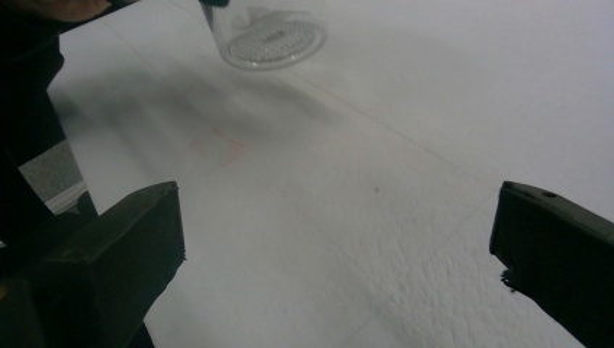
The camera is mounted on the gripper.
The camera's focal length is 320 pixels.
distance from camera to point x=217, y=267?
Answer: ~18.8 cm
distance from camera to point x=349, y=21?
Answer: ~34.2 cm
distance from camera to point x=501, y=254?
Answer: ~8.8 cm
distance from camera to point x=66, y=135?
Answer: ~29.8 cm
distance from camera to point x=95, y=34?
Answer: ~42.9 cm
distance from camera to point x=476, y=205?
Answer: ~18.4 cm
